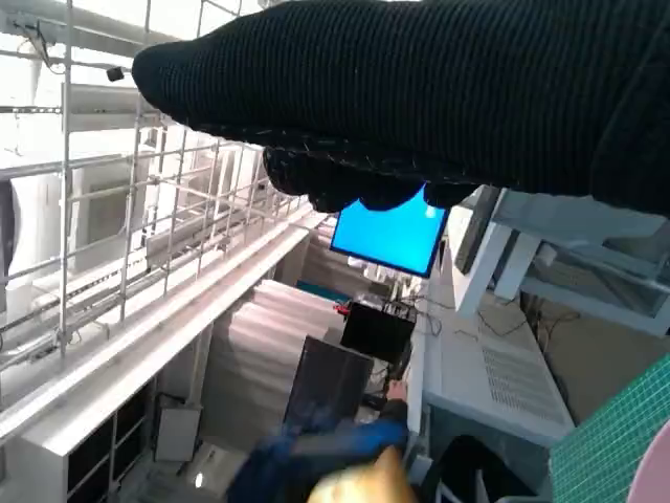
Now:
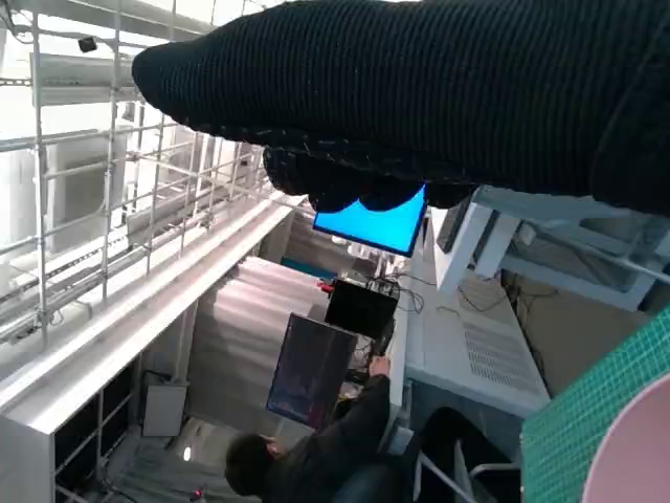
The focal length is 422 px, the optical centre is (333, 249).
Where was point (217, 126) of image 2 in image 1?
on the gripper
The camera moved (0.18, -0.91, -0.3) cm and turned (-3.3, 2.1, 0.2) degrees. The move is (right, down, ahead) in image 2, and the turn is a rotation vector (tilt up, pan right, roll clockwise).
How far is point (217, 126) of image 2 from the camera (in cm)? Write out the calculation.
Same point in image 1: it moves with the camera, so can't triangulate
Depth ≈ 8.0 cm
